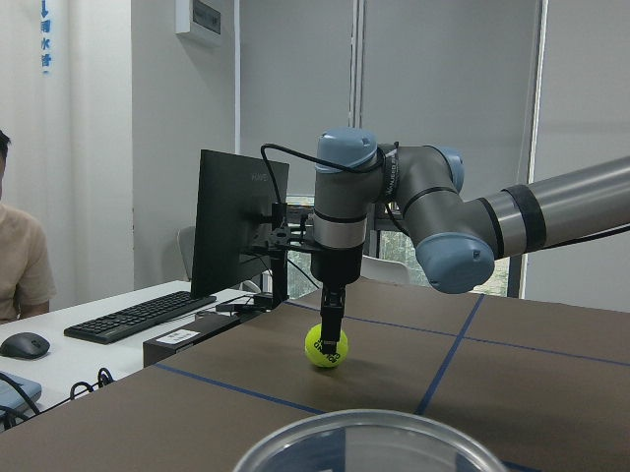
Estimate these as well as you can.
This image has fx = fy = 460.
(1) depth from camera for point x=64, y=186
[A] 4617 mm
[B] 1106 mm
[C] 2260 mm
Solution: C
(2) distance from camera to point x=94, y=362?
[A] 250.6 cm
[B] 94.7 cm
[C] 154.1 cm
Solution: B
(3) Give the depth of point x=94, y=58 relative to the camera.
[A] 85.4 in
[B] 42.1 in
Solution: A
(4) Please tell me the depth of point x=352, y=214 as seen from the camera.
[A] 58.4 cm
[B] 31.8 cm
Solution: A
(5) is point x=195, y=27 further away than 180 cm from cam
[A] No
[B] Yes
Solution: B
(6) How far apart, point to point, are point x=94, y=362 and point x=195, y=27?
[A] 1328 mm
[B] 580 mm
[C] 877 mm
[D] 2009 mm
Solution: D
